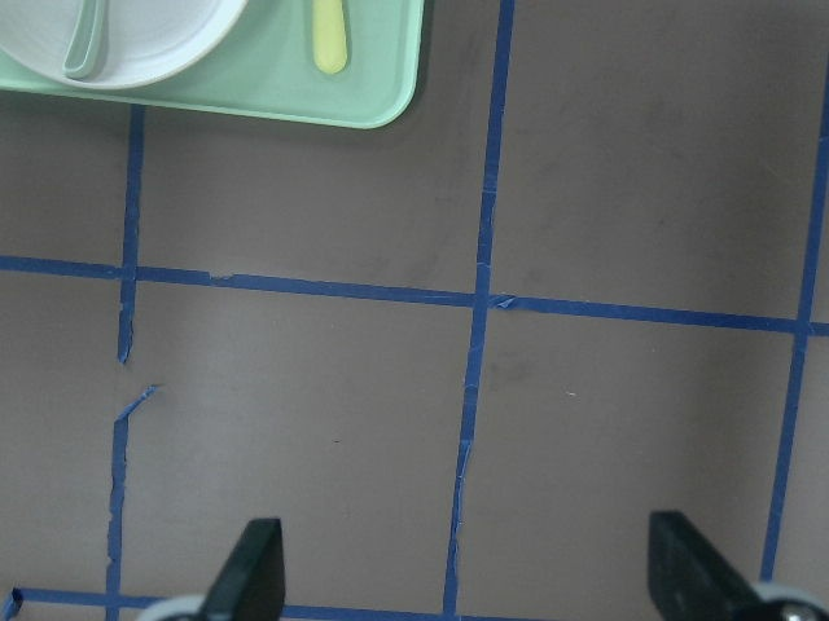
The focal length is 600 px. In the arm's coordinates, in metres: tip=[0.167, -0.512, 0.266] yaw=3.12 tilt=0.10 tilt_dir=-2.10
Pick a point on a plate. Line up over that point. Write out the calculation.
Plate: at (157, 38)
Spot straight below the gripper: (420, 386)
Error right in the picture ≈ -0.171 m
Error up in the picture ≈ 0.239 m
Picture right, in the arm's axes = (cos(yaw), sin(yaw)) = (cos(3.12), sin(3.12)) = (-1.000, 0.022)
Picture up, in the arm's axes = (-sin(yaw), cos(yaw)) = (-0.022, -1.000)
Move = error right × picture right + error up × picture up = -0.171 × (-1.000, 0.022) + 0.239 × (-0.022, -1.000) = (0.166, -0.243) m
New position = tip + move = (0.167, -0.512) + (0.166, -0.243) = (0.333, -0.755) m
Length of the move = √(0.166² + (-0.243)²) = 0.294 m
Lined up already (within 0.02 m)? 0.294 ≥ 0.02, so no
